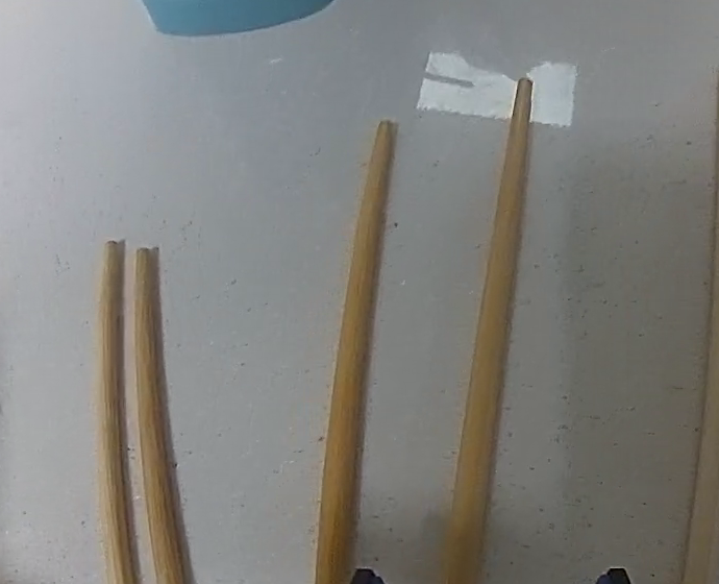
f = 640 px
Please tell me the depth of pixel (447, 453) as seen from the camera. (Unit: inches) 5.3in.
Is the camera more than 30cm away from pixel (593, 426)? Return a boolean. False
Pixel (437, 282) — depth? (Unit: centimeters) 15.1cm.
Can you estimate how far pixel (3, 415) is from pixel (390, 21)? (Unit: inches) 6.4in.
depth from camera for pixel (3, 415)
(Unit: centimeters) 16.7cm.
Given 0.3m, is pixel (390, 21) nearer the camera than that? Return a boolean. True
